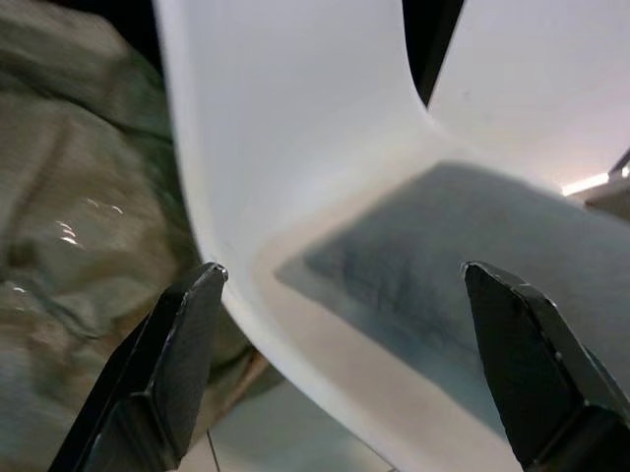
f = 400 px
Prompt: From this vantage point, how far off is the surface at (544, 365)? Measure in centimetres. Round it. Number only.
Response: 8

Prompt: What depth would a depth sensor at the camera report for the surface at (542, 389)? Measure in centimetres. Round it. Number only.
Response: 8

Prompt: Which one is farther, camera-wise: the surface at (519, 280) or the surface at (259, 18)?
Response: surface at (259, 18)

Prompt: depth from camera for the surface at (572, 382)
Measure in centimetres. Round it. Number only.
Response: 7

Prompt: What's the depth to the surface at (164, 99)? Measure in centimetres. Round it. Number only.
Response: 32

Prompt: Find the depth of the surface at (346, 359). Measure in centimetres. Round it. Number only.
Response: 35

